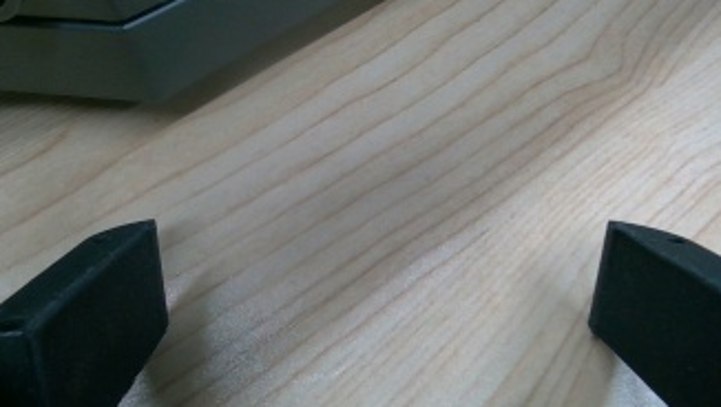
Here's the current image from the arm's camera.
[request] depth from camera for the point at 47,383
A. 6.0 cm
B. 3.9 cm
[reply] A.
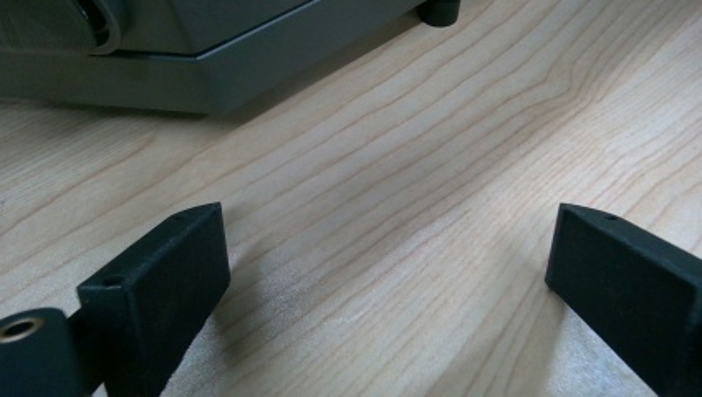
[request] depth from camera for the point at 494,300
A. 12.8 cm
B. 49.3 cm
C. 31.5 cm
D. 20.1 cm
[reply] A.
